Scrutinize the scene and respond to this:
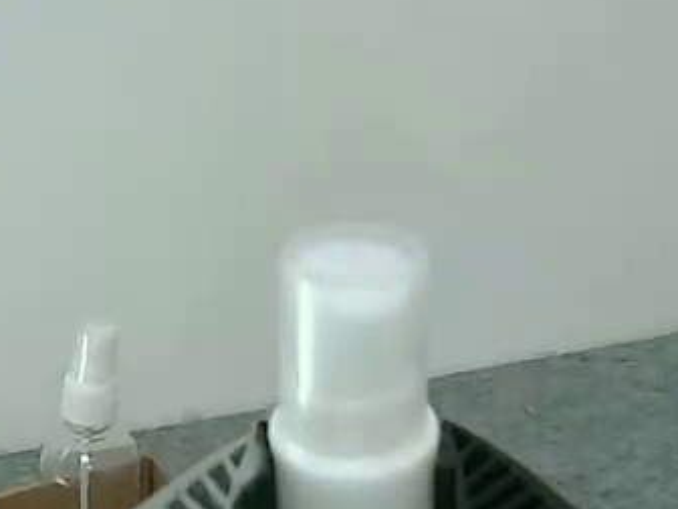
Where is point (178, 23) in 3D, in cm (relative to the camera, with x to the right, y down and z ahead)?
(-9.2, -13.2, 53.7)

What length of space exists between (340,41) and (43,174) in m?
0.200

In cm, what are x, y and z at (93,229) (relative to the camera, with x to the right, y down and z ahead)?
(-14.5, -1.5, 55.0)

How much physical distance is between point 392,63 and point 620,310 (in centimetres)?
34.2

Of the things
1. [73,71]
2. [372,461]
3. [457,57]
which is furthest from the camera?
[457,57]

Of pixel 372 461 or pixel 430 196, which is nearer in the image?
pixel 372 461

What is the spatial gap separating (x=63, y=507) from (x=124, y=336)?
6.02 inches

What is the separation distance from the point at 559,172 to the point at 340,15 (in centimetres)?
23.7

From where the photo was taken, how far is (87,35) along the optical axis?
515 millimetres

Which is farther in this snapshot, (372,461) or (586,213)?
(586,213)

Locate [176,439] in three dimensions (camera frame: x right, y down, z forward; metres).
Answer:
(-0.105, 0.120, 0.595)

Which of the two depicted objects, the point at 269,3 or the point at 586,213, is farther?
the point at 586,213

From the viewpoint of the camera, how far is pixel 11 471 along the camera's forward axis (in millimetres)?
544

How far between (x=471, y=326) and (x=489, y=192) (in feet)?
0.362

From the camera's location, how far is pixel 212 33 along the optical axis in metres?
0.548

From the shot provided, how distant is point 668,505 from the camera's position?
56.8 centimetres

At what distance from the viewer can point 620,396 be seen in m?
0.713

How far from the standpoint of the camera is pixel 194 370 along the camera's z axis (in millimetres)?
614

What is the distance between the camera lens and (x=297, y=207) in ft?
2.009

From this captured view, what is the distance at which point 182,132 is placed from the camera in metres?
0.558

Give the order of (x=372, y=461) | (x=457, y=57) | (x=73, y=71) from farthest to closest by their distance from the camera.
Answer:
(x=457, y=57), (x=73, y=71), (x=372, y=461)

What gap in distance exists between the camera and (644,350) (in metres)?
0.807

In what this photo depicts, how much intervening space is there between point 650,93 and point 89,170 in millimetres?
453
